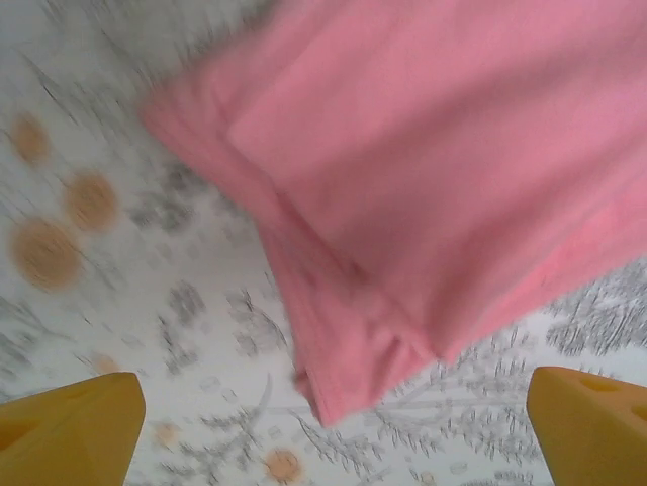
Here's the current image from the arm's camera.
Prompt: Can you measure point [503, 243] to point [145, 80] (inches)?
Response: My estimate is 6.2in.

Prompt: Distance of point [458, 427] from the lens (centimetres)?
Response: That's 18.3cm.

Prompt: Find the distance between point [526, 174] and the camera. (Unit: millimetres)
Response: I'd estimate 138mm.

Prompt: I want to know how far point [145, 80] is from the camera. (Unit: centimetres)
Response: About 16.4cm from the camera.

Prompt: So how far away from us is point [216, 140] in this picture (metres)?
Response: Estimated at 0.155m.

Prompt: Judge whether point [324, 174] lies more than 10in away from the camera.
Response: No

